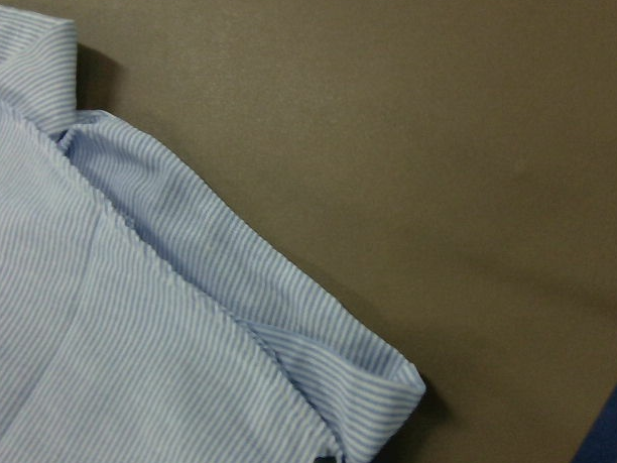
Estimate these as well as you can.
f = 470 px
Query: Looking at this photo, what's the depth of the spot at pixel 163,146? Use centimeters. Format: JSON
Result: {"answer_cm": 19.3}
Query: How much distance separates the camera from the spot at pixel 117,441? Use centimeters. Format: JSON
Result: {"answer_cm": 17.4}
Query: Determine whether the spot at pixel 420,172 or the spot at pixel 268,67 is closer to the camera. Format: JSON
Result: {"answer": "spot at pixel 420,172"}
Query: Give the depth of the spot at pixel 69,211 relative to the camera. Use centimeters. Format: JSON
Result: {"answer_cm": 18.9}
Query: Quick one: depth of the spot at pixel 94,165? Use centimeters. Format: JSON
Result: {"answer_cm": 20.4}
